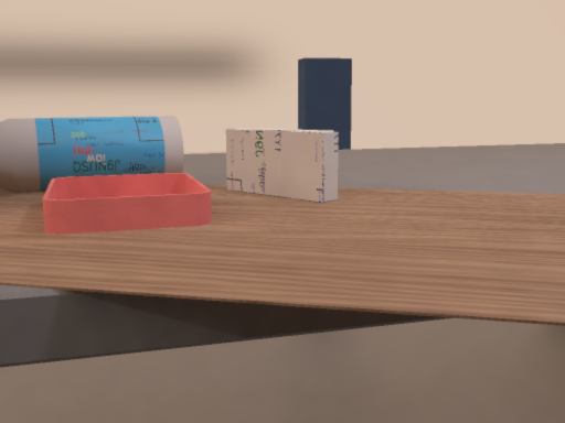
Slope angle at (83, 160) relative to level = 83 deg
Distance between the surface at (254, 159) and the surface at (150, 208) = 13.8 centimetres
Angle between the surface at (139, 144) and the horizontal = 76 deg
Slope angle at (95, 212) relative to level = 90 deg
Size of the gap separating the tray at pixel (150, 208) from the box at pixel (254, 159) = 4.8 centimetres
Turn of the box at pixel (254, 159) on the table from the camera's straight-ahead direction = 46 deg
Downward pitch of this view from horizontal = 10 deg
